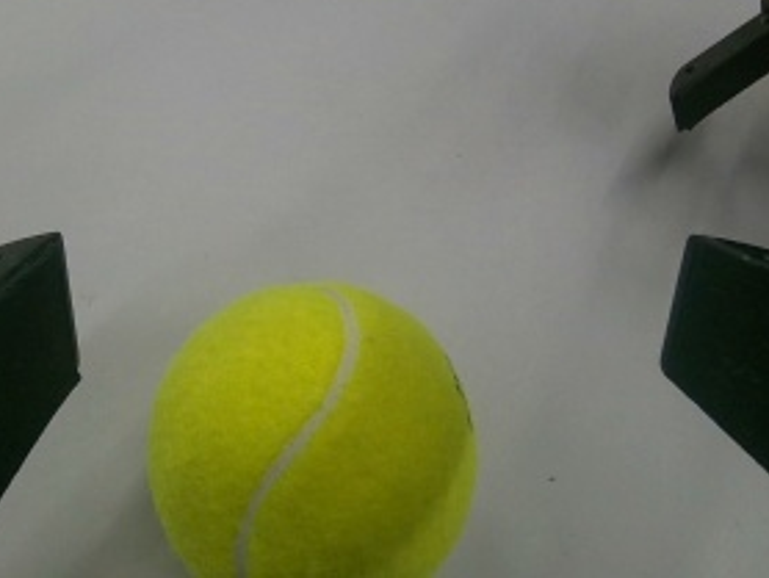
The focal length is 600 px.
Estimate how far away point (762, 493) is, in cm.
18.5
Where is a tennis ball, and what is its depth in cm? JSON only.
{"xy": [313, 438], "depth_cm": 9.6}
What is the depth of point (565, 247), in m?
0.213
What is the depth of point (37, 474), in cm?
14.0
